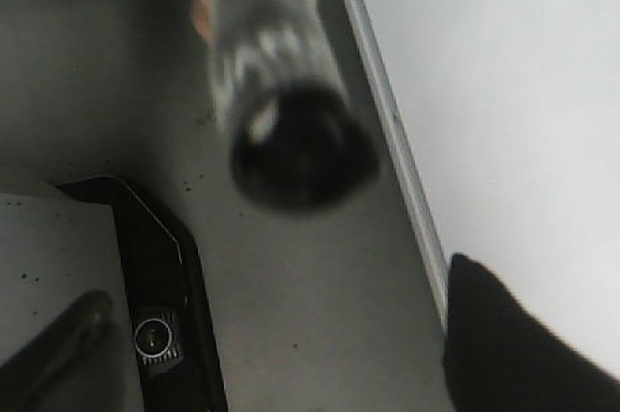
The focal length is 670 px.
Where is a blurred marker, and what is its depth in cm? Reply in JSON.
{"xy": [273, 75], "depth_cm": 10.1}
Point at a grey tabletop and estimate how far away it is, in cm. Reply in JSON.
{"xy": [293, 306], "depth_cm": 108.5}
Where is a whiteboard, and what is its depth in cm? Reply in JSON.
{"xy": [551, 48], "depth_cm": 36.1}
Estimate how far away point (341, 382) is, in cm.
104.6
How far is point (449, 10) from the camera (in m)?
0.417
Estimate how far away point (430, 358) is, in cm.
105.9
